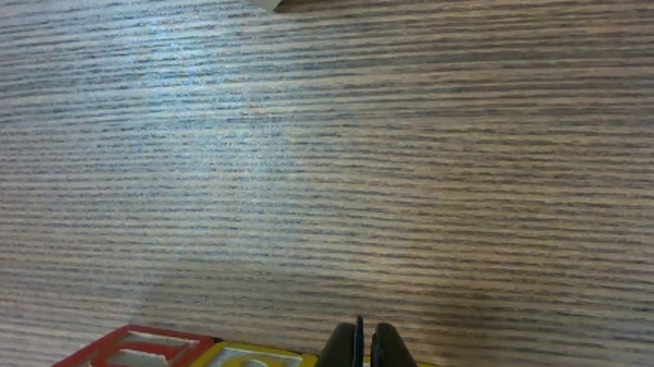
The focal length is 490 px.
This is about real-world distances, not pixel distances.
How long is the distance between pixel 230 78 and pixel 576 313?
0.100 metres

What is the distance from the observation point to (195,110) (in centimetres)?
12.9

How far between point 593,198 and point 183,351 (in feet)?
0.351

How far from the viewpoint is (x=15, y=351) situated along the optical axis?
0.162m

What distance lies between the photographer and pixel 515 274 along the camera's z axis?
0.360 feet

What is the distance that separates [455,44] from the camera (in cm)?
10.7

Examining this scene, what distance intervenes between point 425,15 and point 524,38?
0.074ft

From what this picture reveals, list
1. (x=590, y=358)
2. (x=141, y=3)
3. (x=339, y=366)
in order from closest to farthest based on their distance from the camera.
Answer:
(x=339, y=366), (x=590, y=358), (x=141, y=3)

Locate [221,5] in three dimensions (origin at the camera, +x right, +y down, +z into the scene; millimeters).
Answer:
(-26, -45, 123)

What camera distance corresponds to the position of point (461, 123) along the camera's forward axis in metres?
0.109

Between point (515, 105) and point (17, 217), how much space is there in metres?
0.146

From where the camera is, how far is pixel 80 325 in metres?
0.152

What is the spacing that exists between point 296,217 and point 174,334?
0.164 feet

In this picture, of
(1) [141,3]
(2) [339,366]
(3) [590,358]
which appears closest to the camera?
(2) [339,366]

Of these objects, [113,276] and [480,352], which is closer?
[480,352]

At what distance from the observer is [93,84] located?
13.8cm

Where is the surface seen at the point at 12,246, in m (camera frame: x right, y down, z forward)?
(-0.095, 0.019, 0.156)

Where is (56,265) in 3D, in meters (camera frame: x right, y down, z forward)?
(-0.080, 0.024, 0.152)

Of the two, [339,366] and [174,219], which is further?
[174,219]

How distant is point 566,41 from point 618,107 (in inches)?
0.71

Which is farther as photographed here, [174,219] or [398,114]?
[174,219]

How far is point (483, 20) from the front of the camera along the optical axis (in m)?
0.104

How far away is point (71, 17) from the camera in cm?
13.7
